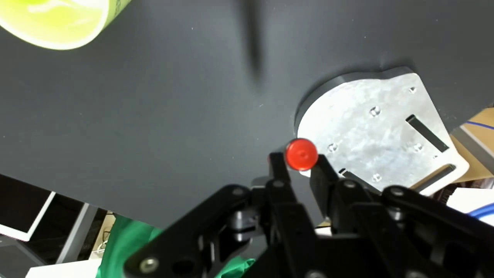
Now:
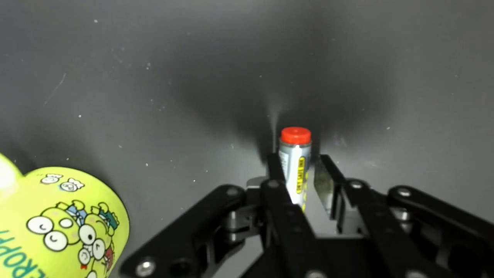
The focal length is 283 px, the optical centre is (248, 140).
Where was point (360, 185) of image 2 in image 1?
on the gripper
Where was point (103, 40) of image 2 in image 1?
out of view
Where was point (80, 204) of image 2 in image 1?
out of view
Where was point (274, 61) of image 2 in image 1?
out of view
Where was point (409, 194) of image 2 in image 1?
on the gripper
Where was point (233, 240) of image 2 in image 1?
on the gripper
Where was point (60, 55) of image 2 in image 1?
out of view
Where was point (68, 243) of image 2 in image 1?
out of view
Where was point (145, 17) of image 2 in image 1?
out of view
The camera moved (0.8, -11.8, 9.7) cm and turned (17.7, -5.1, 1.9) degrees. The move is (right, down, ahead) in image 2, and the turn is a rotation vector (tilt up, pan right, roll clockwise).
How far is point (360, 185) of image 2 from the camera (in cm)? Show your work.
In image 1: it moves with the camera, so can't triangulate
Depth by eye ≈ 12.7 cm
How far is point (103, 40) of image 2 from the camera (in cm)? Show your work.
In image 1: out of view, so can't triangulate
Depth by eye ≈ 16.0 cm
